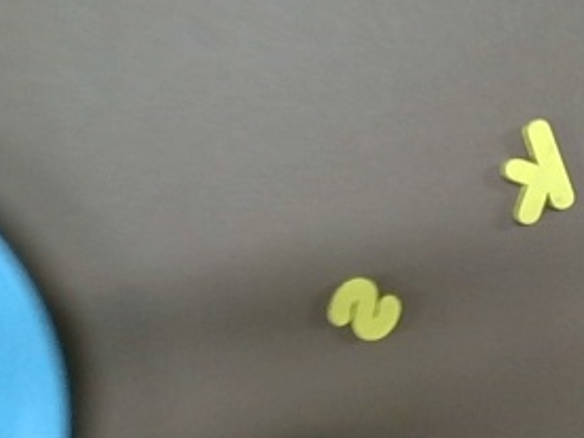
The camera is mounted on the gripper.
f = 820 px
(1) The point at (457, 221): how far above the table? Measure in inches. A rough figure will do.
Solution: 0
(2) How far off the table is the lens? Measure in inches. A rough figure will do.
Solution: 12
